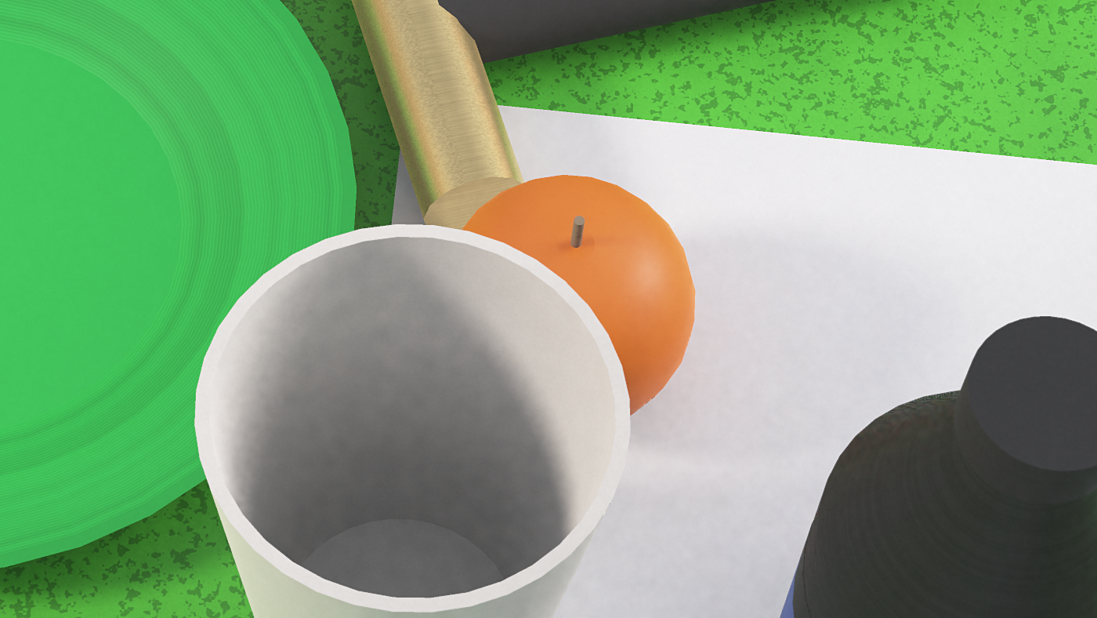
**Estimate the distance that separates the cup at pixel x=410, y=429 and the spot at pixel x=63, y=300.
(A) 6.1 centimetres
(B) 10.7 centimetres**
B

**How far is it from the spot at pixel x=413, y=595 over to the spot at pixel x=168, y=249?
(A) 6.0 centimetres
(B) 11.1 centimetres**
B

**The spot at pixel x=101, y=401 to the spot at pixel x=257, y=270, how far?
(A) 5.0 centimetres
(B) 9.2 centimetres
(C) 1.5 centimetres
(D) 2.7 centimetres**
A

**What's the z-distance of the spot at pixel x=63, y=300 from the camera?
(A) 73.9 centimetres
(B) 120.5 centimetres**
A

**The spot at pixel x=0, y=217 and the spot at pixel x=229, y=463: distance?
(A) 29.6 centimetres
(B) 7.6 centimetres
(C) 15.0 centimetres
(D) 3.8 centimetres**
C

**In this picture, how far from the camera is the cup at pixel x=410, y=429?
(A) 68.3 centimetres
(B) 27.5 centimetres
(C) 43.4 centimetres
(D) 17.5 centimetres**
A

